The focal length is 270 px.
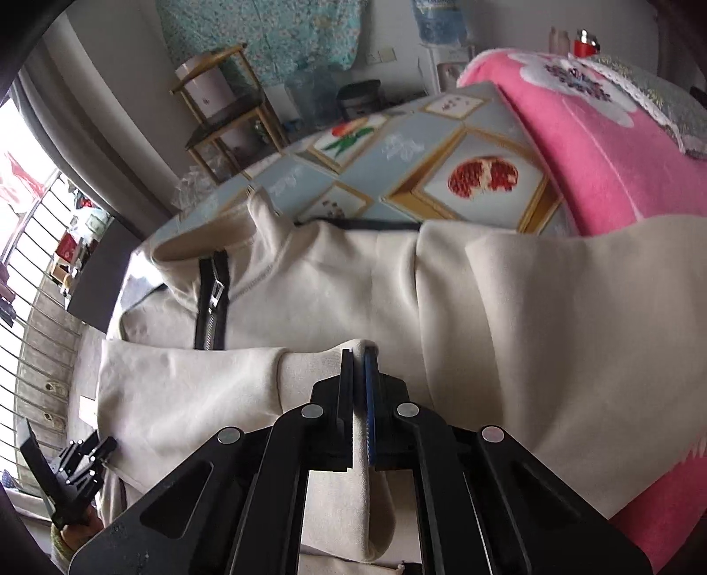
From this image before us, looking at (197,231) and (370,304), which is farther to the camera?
(197,231)

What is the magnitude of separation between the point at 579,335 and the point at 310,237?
197 mm

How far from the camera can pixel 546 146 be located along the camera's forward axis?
0.615ft

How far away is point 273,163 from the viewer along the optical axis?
31.5 centimetres

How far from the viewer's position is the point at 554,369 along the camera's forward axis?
4.27 inches

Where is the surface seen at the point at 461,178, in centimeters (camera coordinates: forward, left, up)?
(19.3, -8.0, 9.1)

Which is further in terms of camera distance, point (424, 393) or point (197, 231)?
point (197, 231)

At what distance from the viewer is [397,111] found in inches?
10.58

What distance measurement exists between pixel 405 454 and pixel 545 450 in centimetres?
8.8

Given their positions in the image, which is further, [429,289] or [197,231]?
[197,231]

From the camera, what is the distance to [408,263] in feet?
0.55

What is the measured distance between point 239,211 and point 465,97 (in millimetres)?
273

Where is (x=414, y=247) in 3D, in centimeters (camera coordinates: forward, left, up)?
(17.0, -3.5, 2.9)

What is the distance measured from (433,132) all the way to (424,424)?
0.25 meters

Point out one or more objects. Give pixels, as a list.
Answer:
- pink blanket (597, 155)

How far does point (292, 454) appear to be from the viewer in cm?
6.0

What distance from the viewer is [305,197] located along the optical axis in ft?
0.80

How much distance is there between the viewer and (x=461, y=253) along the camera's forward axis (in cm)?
15.7
